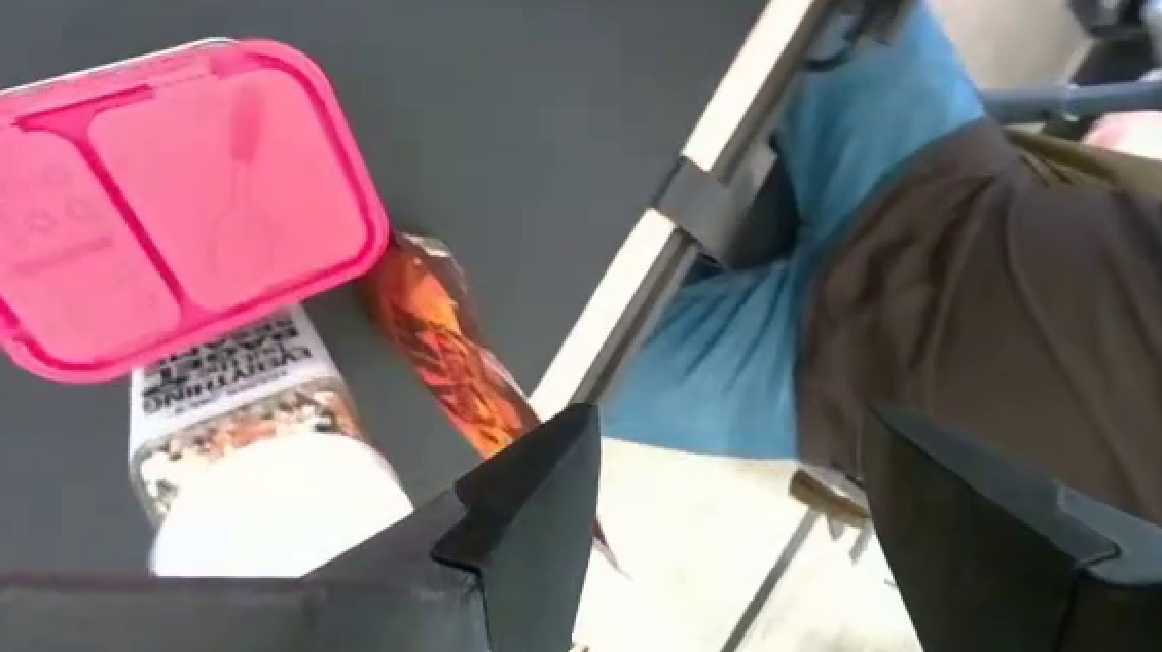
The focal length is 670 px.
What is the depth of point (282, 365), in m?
0.154
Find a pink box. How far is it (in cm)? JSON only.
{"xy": [190, 212], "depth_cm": 11.9}
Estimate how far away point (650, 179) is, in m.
0.275
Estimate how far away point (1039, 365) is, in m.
0.465
